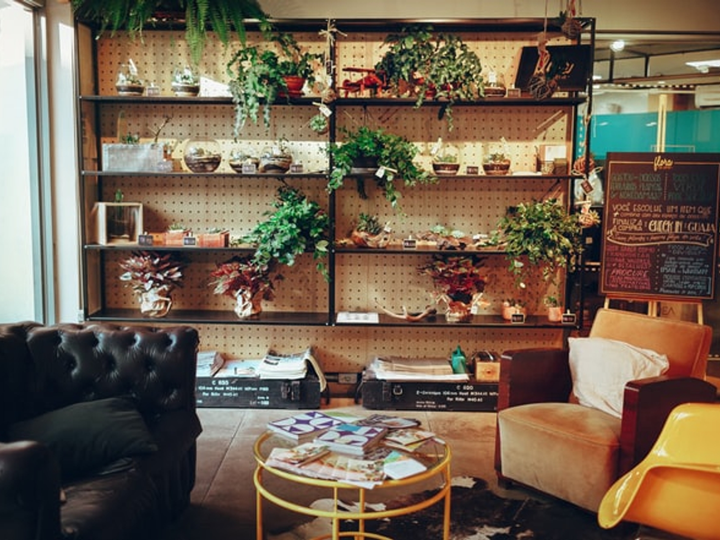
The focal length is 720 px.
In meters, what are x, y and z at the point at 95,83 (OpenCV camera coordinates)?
(-1.76, -1.24, 4.80)

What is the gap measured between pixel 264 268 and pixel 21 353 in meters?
1.93

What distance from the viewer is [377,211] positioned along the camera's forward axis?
484 centimetres

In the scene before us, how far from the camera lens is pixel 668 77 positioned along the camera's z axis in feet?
16.4

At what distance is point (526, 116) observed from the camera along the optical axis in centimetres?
476

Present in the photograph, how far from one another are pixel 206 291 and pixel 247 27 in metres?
1.77

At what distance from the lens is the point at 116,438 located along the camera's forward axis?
2.58m

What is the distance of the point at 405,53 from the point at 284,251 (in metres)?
1.44

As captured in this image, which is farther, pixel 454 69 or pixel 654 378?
pixel 454 69

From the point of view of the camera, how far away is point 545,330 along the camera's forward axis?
490 centimetres

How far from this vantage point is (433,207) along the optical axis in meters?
4.82

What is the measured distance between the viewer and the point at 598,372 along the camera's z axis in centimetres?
341

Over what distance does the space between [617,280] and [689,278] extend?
0.43 metres

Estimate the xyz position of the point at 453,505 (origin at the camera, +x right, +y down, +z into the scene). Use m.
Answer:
(0.42, 1.06, 3.22)

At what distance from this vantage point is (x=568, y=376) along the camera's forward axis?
3606 millimetres

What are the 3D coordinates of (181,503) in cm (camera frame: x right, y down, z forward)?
(-77, 101, 311)

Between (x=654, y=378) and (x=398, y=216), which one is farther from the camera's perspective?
(x=398, y=216)

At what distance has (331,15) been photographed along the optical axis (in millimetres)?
4756

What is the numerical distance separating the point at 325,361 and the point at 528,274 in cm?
151

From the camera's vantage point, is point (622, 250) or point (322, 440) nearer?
point (322, 440)

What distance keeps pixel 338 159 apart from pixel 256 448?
2226 mm
